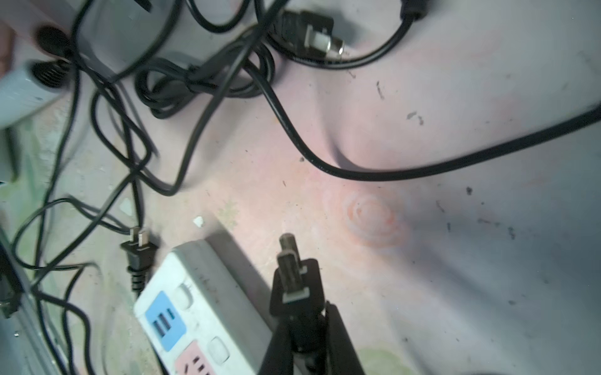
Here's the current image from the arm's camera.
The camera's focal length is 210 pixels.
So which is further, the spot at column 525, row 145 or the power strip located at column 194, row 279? The power strip located at column 194, row 279
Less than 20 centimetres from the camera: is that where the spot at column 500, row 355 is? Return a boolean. True
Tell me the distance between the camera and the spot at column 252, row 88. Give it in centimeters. About 14.3 centimetres
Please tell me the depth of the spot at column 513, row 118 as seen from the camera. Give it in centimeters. About 9.9 centimetres
